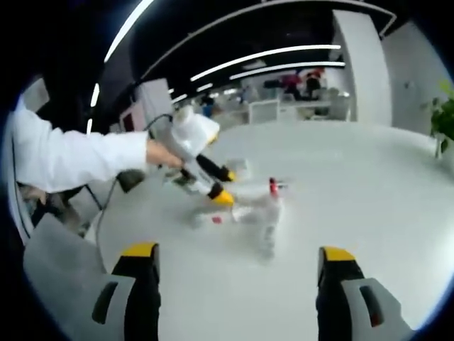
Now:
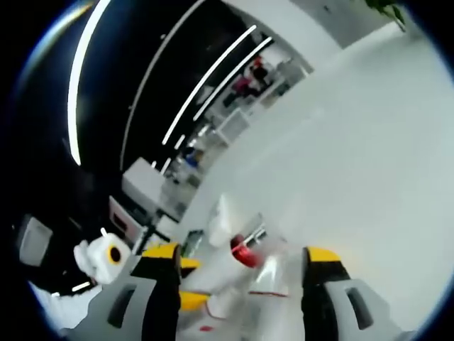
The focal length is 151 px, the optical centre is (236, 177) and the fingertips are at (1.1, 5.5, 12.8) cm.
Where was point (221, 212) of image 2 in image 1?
[247, 168]
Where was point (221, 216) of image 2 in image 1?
[247, 171]
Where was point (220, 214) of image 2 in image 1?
[247, 169]
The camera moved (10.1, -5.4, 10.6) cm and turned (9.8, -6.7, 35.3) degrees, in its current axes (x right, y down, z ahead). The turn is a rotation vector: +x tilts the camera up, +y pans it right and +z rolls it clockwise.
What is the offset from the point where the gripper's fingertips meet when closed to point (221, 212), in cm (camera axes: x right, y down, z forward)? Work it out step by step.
Match in image 1: (247, 168)
Lens distortion: small
Corrected for the turn = (247, 168) rotated by (-9.8, 6.7, -35.3) degrees = (264, 182)
Shift in x = 264 - 221 = 43 px
Pixels from centre = 264 - 236 = 28 px
Depth = (focal length * move right - pixels from centre * move ahead) / shift = (151 * 10.1 - 28 * 10.6) / 43 = (1525.1 - 296.8) / 43 = 1228.3 / 43 = 28.6 cm
Right of the camera = (x - centre x) * depth / focal length = (221 - 236) * 28.6 / 151 = -2.8 cm
Down from the camera = (y - centre y) * depth / focal length = (212 - 177) * 28.6 / 151 = 6.6 cm
Offset = (right, down, depth) - fingertips = (-2.8, 6.6, 28.6) - (1.1, 5.5, 12.8) = (-3.9, 1.1, 15.8) cm
Between the fingers? no
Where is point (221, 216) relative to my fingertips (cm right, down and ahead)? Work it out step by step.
Match in image 1: (247, 171)
Lens distortion: small
Corrected for the turn = (247, 171) rotated by (-9.8, 6.7, -35.3) degrees = (266, 185)
Shift in x = 266 - 221 = 45 px
Pixels from centre = 266 - 236 = 30 px
Depth = (focal length * move right - pixels from centre * move ahead) / shift = (151 * 10.1 - 30 * 10.6) / 45 = (1525.1 - 318) / 45 = 1207.1 / 45 = 26.8 cm
Right of the camera = (x - centre x) * depth / focal length = (221 - 236) * 26.8 / 151 = -2.7 cm
Down from the camera = (y - centre y) * depth / focal length = (216 - 177) * 26.8 / 151 = 6.9 cm
Offset = (right, down, depth) - fingertips = (-2.7, 6.9, 26.8) - (1.1, 5.5, 12.8) = (-3.8, 1.4, 14.0) cm
Between the fingers? no
